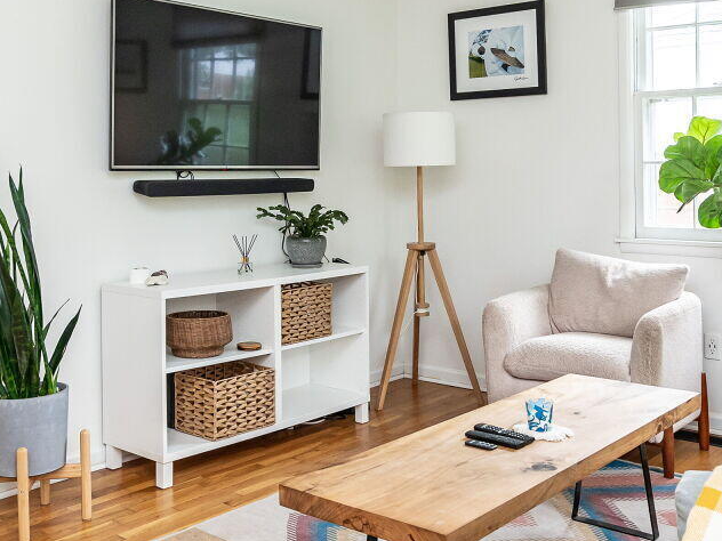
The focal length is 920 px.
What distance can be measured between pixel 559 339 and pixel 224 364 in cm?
145

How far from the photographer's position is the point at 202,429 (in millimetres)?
3684

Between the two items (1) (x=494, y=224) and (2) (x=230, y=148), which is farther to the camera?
(1) (x=494, y=224)

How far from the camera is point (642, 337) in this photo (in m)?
3.49

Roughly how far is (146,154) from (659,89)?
2.33m

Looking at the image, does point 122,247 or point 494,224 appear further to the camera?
point 494,224

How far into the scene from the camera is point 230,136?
4.10m

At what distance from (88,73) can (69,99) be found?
0.14 m

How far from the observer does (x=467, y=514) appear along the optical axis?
195cm

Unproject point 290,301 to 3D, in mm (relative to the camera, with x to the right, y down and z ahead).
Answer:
(-308, 138, 4073)

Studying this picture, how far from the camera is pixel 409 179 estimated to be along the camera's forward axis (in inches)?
204

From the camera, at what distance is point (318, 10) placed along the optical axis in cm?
466

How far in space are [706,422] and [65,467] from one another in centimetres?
256

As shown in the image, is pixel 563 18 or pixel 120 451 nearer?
pixel 120 451

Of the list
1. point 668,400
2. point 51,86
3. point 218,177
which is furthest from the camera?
point 218,177

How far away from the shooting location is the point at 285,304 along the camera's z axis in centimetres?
405

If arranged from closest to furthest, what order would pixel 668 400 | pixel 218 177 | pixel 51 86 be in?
pixel 668 400 < pixel 51 86 < pixel 218 177

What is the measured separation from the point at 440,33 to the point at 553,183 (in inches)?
42.4

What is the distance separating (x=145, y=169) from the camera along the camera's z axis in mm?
3782

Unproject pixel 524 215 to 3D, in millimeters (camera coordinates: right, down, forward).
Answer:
(846, -286, 4731)

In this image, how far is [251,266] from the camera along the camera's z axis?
14.3ft

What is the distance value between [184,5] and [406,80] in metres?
1.67

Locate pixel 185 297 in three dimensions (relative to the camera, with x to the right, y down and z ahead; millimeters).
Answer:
(-733, 112, 3886)
